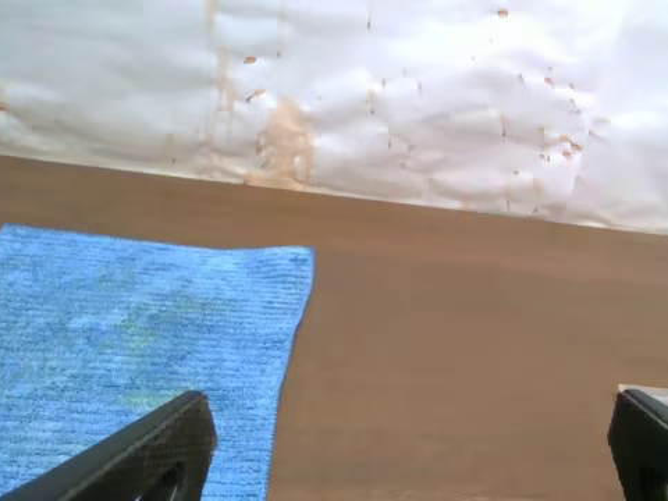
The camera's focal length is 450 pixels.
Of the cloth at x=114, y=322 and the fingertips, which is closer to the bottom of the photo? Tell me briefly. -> The fingertips are closer to the bottom edge than the cloth at x=114, y=322.
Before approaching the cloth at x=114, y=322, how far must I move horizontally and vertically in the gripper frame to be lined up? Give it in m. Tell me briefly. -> The gripper should go 0.242 m left and 0.135 m down.
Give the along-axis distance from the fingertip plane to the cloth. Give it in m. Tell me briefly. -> I'd say 0.208 m.
